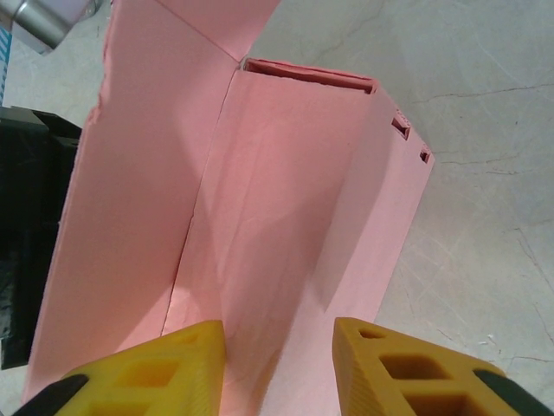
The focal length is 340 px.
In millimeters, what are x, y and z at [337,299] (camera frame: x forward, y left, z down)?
(106, -20, 28)

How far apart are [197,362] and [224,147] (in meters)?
0.054

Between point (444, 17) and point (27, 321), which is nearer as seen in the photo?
point (27, 321)

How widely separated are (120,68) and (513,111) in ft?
0.510

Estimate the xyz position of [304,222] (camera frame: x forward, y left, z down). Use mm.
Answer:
(82, -8, 3)

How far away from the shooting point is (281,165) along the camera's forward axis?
0.085 metres

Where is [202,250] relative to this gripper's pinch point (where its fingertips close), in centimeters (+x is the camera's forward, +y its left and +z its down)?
(0.3, 2.1, -2.3)

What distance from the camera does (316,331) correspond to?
9.8cm

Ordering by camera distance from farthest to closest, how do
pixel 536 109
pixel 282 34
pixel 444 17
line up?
pixel 282 34
pixel 444 17
pixel 536 109

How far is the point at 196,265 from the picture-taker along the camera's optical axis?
0.316ft

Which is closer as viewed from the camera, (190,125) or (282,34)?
(190,125)

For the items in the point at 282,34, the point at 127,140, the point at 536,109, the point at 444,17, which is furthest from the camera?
the point at 282,34

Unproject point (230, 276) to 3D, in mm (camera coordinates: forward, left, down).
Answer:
(91, 11, 18)

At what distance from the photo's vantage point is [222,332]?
89 mm

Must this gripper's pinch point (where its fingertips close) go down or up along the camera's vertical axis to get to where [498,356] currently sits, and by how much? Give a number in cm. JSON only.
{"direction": "down", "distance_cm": 2.7}

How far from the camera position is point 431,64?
16.5 cm

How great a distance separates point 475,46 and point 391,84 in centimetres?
3.9

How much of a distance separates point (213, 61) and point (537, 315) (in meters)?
0.155

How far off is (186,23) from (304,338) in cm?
8.3

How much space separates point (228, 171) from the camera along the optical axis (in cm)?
9.2

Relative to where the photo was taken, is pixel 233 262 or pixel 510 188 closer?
pixel 233 262

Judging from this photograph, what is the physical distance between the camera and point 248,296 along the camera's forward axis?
88mm

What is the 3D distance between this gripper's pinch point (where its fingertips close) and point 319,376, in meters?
0.035

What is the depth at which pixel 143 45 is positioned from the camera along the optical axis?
0.071m

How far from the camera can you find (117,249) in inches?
3.15

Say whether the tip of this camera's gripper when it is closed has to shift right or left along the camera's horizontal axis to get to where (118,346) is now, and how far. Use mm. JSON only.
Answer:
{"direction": "left", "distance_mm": 42}

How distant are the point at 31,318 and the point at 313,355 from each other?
0.254 ft
